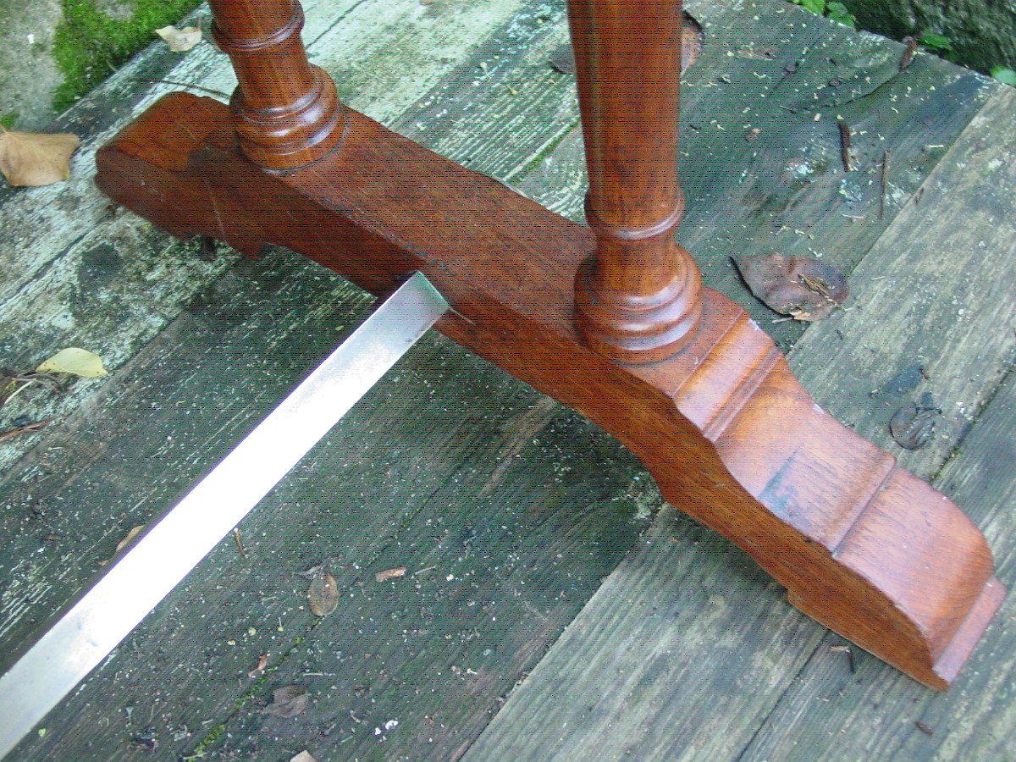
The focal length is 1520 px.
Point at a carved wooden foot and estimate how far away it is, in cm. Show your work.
Pixel: (659, 411)
Endpoints: (164, 100), (994, 611)
Apparent size = √((994 − 164)² + (611 − 100)²) = 975 px
True size ≈ 40.5 cm
Depth = focal length × true size / apparent size = 1520 × 40.5 / 975 = 63.1 cm
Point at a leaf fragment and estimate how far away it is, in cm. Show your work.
Pixel: (794, 284)
Endpoints: (735, 263), (845, 300)
Apparent size = √((845 − 735)² + (300 − 263)²) = 116 px
True size ≈ 5.6 cm
Depth = focal length × true size / apparent size = 1520 × 5.6 / 116 = 73.4 cm
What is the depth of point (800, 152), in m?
0.78
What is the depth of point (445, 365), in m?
0.73
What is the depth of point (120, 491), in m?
0.70
